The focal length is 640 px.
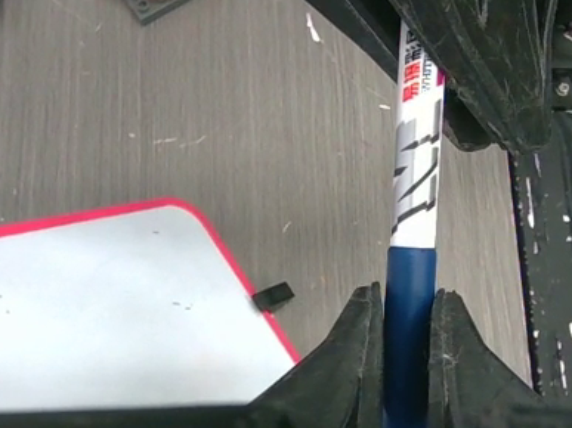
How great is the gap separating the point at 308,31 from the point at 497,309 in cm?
27.0

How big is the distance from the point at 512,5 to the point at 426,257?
0.197 feet

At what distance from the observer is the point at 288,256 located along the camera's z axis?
48.4cm

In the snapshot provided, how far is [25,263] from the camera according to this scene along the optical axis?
35.9 centimetres

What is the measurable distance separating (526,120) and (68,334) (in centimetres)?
27.6

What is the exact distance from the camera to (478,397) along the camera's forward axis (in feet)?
0.26

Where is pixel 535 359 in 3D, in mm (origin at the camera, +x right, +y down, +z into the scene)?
(186, 109, 450)

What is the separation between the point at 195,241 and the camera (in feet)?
1.48

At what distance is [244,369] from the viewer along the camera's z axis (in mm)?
408

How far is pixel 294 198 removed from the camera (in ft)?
1.62

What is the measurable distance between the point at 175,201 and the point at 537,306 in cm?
27.5

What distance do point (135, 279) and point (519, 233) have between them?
0.28 m

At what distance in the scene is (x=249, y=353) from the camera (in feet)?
1.37

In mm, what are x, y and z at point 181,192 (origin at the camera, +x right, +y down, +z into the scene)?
(-75, -16, 502)

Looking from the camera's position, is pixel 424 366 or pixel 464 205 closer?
pixel 424 366

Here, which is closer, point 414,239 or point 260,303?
point 414,239

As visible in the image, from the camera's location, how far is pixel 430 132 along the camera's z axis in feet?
0.44

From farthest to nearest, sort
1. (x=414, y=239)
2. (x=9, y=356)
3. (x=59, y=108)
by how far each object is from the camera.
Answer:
(x=59, y=108)
(x=9, y=356)
(x=414, y=239)

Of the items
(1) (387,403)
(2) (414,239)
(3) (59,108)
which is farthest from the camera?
(3) (59,108)

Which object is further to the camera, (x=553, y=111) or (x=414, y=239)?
(x=553, y=111)

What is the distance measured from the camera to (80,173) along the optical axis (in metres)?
0.51

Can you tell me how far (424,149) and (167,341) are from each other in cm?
28.2

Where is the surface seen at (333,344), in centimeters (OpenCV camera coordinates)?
(0.8, 2.2, 10.6)
